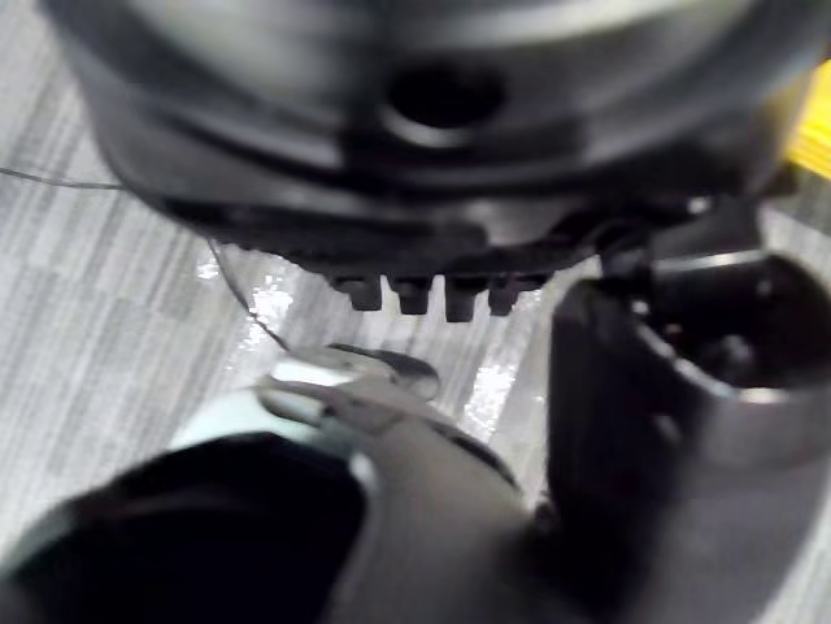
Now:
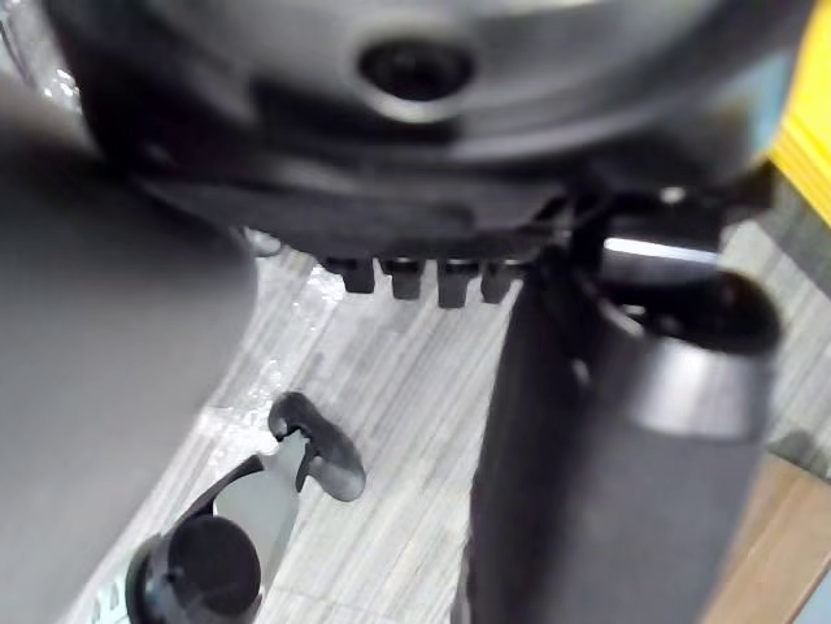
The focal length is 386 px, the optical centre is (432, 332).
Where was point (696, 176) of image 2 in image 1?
on the gripper
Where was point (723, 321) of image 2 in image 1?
on the gripper
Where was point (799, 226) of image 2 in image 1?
out of view
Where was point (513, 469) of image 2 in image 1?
on the gripper
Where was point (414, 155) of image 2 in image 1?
moved
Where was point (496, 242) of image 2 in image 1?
on the gripper
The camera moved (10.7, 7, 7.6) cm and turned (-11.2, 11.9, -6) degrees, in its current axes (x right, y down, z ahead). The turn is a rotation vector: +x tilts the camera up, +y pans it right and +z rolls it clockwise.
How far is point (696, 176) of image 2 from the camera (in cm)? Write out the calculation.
In image 1: it moves with the camera, so can't triangulate
Depth ≈ 4.6 cm
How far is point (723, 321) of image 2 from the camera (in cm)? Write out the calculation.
In image 1: it moves with the camera, so can't triangulate
Depth ≈ 4.4 cm
